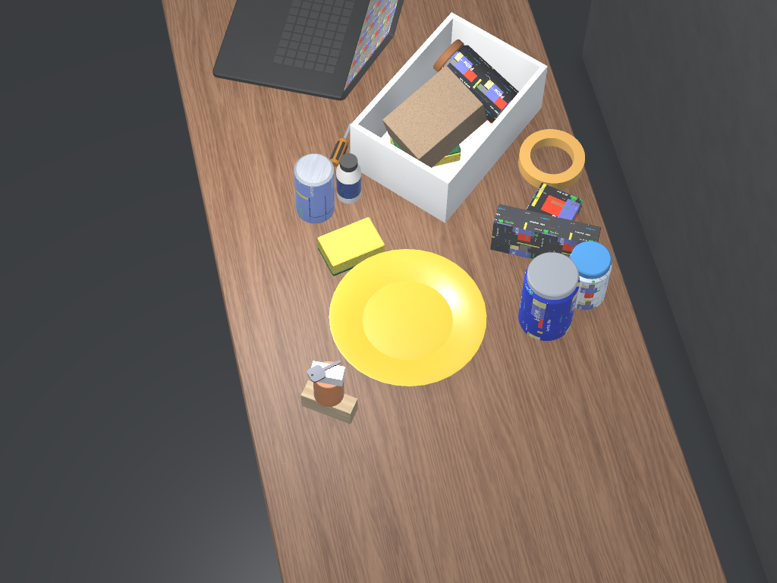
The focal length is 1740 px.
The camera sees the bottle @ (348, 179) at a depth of 292cm.
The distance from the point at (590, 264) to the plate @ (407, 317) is 31cm.
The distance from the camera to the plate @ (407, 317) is 287cm.
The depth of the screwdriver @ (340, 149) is 302cm.
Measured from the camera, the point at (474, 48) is 307cm away.
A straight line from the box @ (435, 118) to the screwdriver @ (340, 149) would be 19cm long.
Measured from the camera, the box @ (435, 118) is 292cm away.
